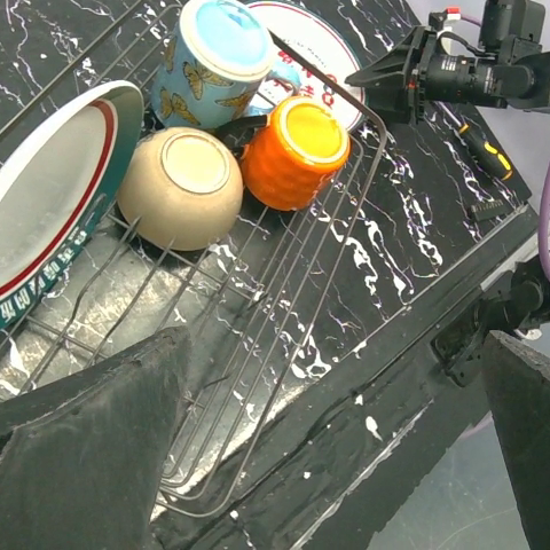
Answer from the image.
If the smooth cream bowl at column 180, row 189 were pushed to the left in the image, would it end up nearer the photo's centre?

no

Where should a robot be, right or left of the rimmed plate at column 37, row 206, to push it away from the side edge of the picture it's nearest?

left

Is the rimmed plate at column 37, row 206 closest to the right or left edge of the photo?

left

